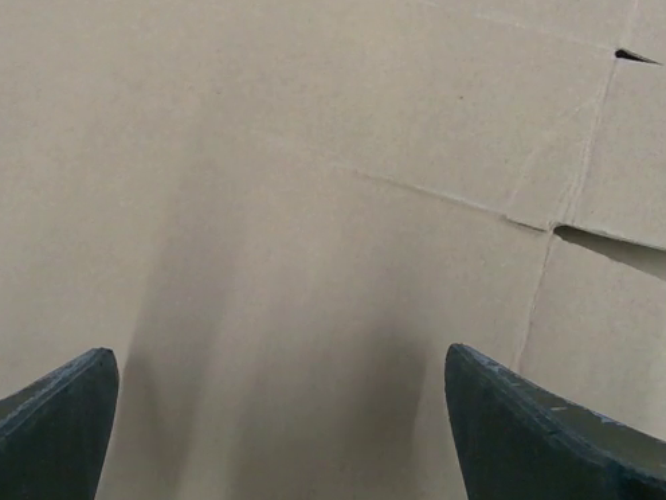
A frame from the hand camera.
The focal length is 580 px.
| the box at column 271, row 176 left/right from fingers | Left 2 millimeters |
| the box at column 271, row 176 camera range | 174 millimeters |
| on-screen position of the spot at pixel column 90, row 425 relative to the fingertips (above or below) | Below |
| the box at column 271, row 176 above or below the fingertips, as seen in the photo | Above |
